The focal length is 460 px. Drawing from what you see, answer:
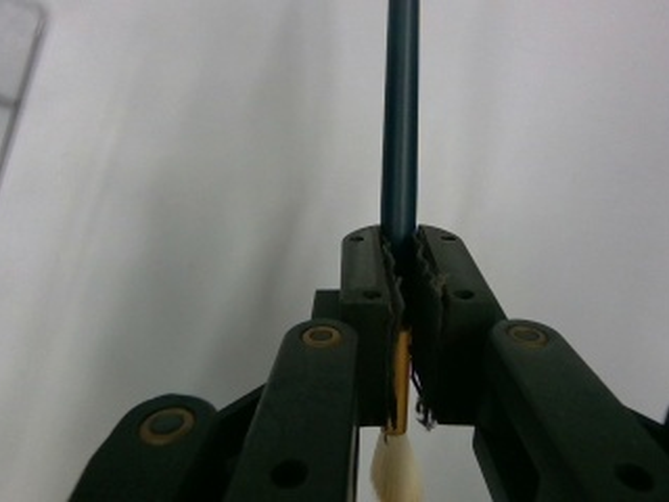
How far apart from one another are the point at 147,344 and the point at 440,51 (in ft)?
0.539

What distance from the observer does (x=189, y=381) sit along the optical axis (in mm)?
182

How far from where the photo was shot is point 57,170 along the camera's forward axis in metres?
0.184

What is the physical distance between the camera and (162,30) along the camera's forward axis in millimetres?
182

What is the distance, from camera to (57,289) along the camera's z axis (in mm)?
184

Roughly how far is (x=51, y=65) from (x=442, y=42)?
15.5cm

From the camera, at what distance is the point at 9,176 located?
7.25 inches

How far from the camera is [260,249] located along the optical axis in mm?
181

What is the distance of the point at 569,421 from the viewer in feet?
0.173

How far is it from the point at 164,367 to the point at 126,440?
13.6 cm

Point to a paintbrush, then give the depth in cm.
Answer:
[400,116], 9.5 cm

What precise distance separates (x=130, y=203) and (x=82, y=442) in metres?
0.096

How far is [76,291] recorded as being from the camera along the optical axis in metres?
0.183

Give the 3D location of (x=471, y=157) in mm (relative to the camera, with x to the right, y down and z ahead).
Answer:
(55, -37, 178)

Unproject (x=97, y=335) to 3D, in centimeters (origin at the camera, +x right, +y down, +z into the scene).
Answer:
(-9.3, 3.3, 18.3)
